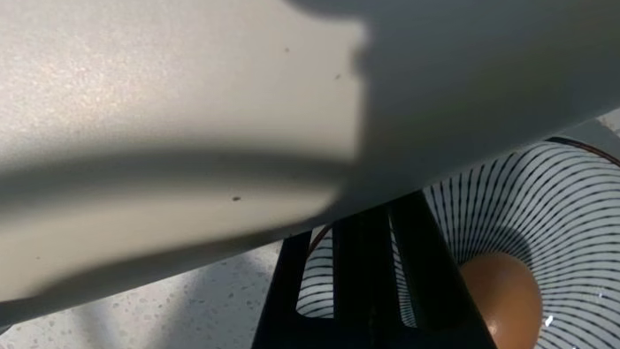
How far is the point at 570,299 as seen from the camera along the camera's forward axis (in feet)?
0.909

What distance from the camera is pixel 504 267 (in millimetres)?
237

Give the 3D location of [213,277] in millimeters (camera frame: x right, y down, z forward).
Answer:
(-44, 47, 256)

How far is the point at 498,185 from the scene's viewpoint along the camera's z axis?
0.800 feet

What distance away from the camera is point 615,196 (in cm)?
24.5

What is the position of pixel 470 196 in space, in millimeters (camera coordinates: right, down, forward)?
(68, 10, 244)

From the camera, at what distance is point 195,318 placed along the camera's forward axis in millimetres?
263

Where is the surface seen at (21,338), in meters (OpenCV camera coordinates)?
(-0.130, 0.074, 0.253)

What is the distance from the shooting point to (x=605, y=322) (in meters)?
0.277

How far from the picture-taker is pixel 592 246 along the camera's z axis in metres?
0.264

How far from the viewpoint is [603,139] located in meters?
0.253

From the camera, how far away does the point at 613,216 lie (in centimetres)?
25.3
